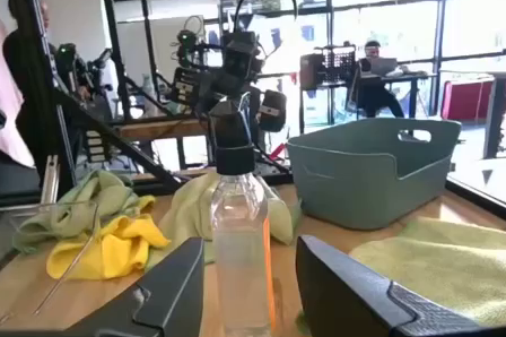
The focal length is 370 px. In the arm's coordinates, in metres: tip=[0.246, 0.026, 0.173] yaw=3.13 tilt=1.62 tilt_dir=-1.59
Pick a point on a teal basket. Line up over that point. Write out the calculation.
Teal basket: at (373, 166)
Spot straight below the gripper: below the picture
Error right in the picture ≈ 0.185 m
Error up in the picture ≈ 0.379 m
Picture right, in the arm's axes = (cos(yaw), sin(yaw)) = (cos(3.13), sin(3.13)) = (-1.000, 0.012)
Picture up, in the arm's axes = (-sin(yaw), cos(yaw)) = (-0.012, -1.000)
Move = error right × picture right + error up × picture up = 0.185 × (-1.000, 0.012) + 0.379 × (-0.012, -1.000) = (-0.190, -0.377) m
Target = tip + move = (0.246, 0.026) + (-0.190, -0.377) = (0.056, -0.351) m
Length of the move = √((-0.190)² + (-0.377)²) = 0.422 m
Lined up before the move (within 0.02 m)? 0.422 ≥ 0.02, so no
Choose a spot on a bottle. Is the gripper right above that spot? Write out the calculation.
Bottle: at (240, 258)
Spot straight below the gripper: below the picture
Error right in the picture ≈ -0.004 m
Error up in the picture ≈ 0.159 m
Picture right, in the arm's axes = (cos(yaw), sin(yaw)) = (cos(3.13), sin(3.13)) = (-1.000, 0.012)
Picture up, in the arm's axes = (-sin(yaw), cos(yaw)) = (-0.012, -1.000)
Move = error right × picture right + error up × picture up = -0.004 × (-1.000, 0.012) + 0.159 × (-0.012, -1.000) = (0.002, -0.159) m
Target = tip + move = (0.246, 0.026) + (0.002, -0.159) = (0.248, -0.133) m
Length of the move = √(0.002² + (-0.159)²) = 0.159 m
Lined up (within 0.02 m)? 0.159 ≥ 0.02, so no
